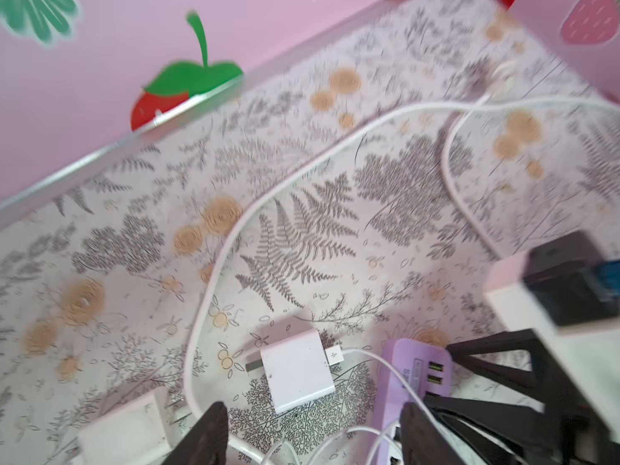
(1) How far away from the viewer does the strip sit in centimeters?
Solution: 22.7 cm, roughly.
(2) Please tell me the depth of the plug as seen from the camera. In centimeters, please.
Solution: 22.9 cm.
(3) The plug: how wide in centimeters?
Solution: That'd be about 5.0 cm.
